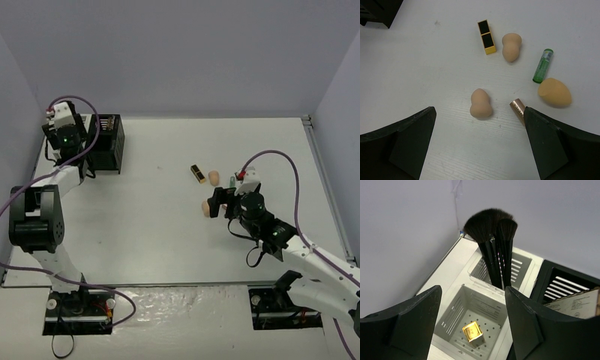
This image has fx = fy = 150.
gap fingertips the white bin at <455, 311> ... 8.8 cm.
